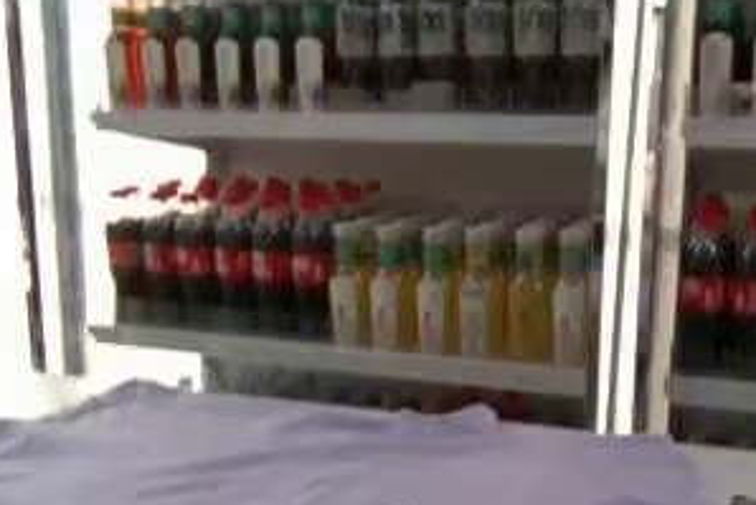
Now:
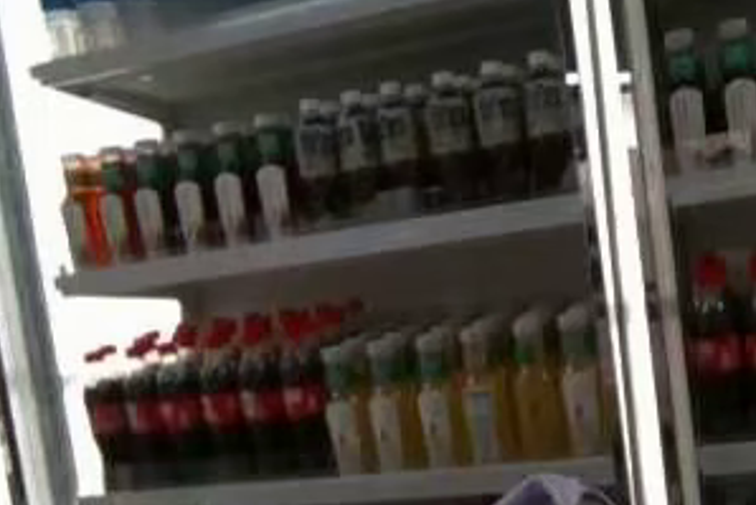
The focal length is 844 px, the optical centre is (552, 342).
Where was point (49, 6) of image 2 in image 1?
out of view
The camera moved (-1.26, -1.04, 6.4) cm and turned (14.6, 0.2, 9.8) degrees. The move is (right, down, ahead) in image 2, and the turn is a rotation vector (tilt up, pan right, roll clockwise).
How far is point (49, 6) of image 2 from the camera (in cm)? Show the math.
In image 1: out of view, so can't triangulate
Depth ≈ 137.0 cm
